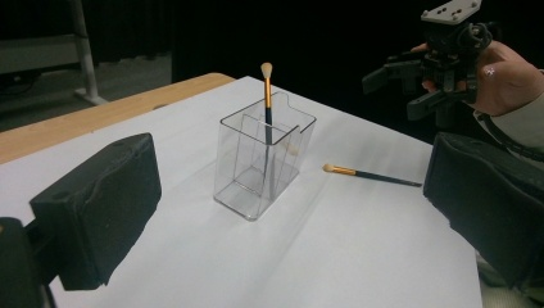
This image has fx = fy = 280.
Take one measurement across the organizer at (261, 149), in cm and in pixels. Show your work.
Real size ≈ 16.1 cm
Edges: (236, 212), (278, 93)
Size in the image = √((278 − 236)² + (212 − 93)²) = 126 px
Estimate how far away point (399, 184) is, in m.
0.426
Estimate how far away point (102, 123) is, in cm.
44.0
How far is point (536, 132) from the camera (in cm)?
34.1
